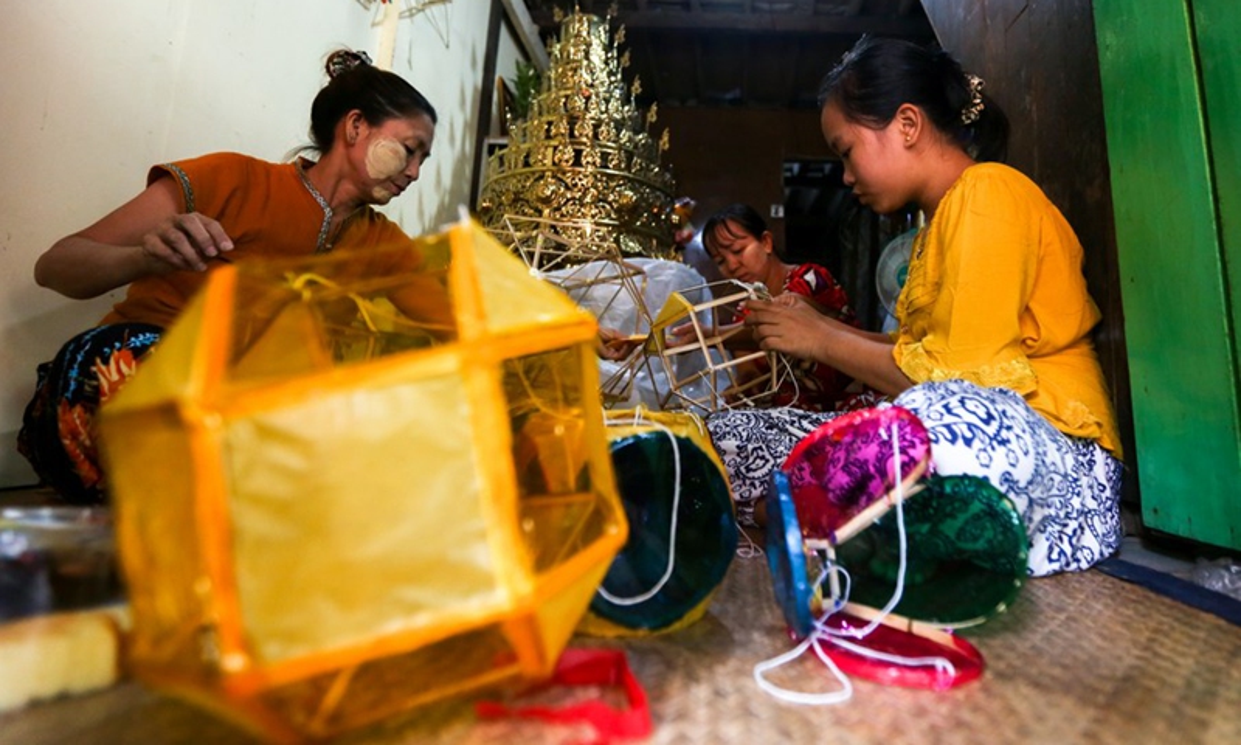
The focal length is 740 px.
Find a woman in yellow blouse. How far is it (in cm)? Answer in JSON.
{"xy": [959, 309], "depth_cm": 93.5}
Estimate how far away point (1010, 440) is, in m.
0.829
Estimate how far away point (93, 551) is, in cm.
54.0
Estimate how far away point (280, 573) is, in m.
0.438
